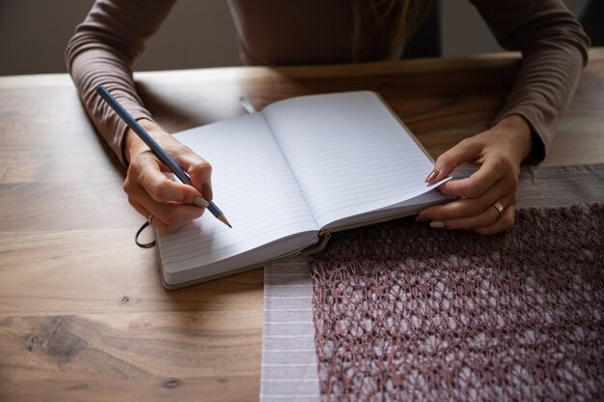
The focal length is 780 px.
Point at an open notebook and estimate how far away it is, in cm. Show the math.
Position in the image: (295, 184)
Endpoints: (159, 242), (411, 134)
Span in the image = sqrt((411 - 159)^2 + (242 - 134)^2) = 274 px
Real span: about 25.4 cm
Depth = focal length * real span / span in the image = 780 * 25.4 / 274 = 72.3 cm
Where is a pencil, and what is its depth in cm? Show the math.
Position in the image: (155, 148)
Endpoints: (97, 86), (232, 227)
Span in the image = sqrt((232 - 97)^2 + (227 - 86)^2) = 195 px
Real span: about 17.5 cm
Depth = focal length * real span / span in the image = 780 * 17.5 / 195 = 70.0 cm
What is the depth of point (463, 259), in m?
0.676
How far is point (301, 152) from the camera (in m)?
0.759
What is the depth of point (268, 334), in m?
0.630
